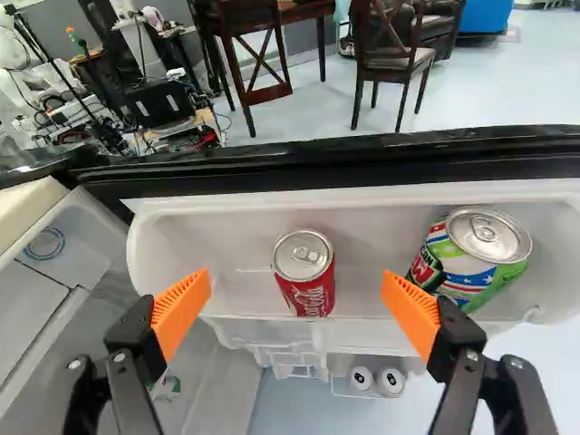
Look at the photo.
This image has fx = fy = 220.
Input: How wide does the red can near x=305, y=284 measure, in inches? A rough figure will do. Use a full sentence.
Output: The true width of the red can near x=305, y=284 is 2 inches.
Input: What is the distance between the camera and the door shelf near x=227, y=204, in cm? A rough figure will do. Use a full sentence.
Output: The door shelf near x=227, y=204 lies at roughly 19 centimeters from the camera.
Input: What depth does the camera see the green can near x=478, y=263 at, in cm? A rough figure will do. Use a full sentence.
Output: In this image, the depth of the green can near x=478, y=263 is roughly 15 centimeters.
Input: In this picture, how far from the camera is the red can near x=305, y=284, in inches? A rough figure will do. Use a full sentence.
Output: The camera sees the red can near x=305, y=284 at a depth of 7 inches.
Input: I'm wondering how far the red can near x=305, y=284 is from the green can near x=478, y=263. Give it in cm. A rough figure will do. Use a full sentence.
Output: The vector from the green can near x=478, y=263 to the red can near x=305, y=284 has a length of 12 centimeters.
